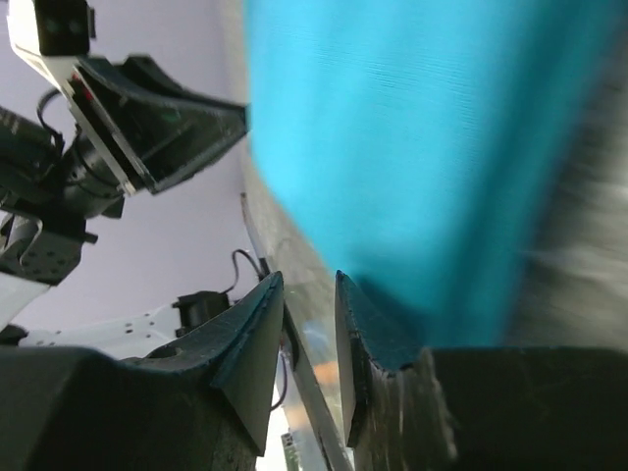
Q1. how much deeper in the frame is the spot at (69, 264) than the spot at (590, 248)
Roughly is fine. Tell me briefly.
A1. The difference in camera distance, the spot at (69, 264) minus the spot at (590, 248), is 27 cm.

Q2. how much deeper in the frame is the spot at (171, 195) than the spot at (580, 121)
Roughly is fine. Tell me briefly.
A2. The difference in camera distance, the spot at (171, 195) minus the spot at (580, 121), is 67 cm.

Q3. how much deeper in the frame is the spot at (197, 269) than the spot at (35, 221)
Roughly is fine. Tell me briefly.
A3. The difference in camera distance, the spot at (197, 269) minus the spot at (35, 221), is 55 cm.

